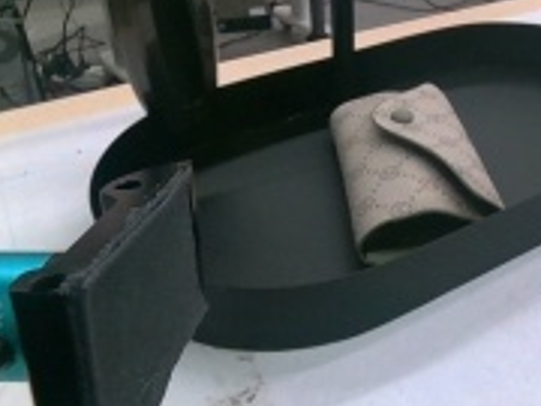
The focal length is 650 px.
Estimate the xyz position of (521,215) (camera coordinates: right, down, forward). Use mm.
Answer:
(98, 5, 244)

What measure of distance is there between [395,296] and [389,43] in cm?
19.1

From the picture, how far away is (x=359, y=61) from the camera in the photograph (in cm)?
36.7

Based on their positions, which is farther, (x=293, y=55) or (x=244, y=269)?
(x=293, y=55)

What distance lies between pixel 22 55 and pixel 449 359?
4.991 feet

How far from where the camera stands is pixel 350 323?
230 millimetres

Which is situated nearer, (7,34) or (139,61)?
(139,61)

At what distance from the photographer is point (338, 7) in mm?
324

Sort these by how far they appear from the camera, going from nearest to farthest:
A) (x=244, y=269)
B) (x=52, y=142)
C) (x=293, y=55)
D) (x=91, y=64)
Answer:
(x=244, y=269)
(x=52, y=142)
(x=293, y=55)
(x=91, y=64)

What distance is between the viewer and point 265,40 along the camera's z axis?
6.977 feet

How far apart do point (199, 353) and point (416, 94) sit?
0.158 metres

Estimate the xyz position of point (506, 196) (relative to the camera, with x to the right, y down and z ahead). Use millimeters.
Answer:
(110, -3, 292)

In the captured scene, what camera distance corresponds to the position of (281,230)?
29.0 cm

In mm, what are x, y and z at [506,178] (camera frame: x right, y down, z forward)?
(115, -12, 304)

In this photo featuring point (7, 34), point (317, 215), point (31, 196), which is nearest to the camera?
point (317, 215)

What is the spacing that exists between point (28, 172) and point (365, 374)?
212 millimetres

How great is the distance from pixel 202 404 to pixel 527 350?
0.112m

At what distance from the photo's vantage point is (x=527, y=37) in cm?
37.9

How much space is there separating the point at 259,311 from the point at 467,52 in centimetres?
24.2

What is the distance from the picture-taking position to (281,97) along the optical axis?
1.158ft

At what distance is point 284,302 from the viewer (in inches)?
8.67

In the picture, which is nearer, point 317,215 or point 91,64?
point 317,215

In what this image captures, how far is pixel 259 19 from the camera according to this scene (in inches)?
86.28
